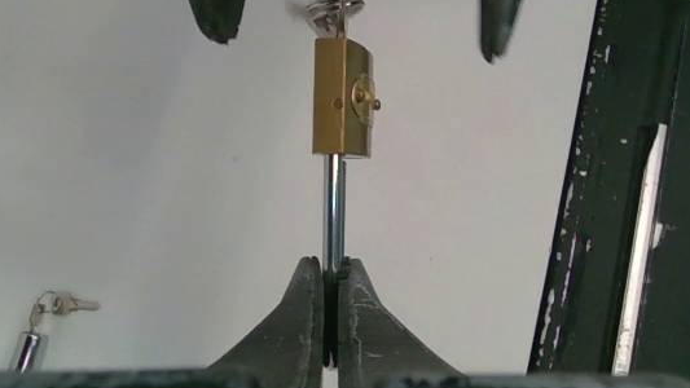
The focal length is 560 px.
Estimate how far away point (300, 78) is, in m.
0.471
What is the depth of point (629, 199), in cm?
39.5
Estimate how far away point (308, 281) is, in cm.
12.3
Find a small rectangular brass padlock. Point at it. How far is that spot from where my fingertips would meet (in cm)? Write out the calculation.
Where the fingertips would meet: at (333, 269), depth ~ 14.9 cm
Small rectangular brass padlock: at (346, 104), depth ~ 12.4 cm
Forward = object depth - fingertip depth = 12.4 - 14.9 = -2.5 cm
Right of the fingertips ~ 0.3 cm
Down from the fingertips ~ -4.0 cm
Total distance = sqrt(forward**2 + right**2 + down**2) = sqrt((-2.5)**2 + 0.3**2 + (-4.0)**2) = 4.7 cm
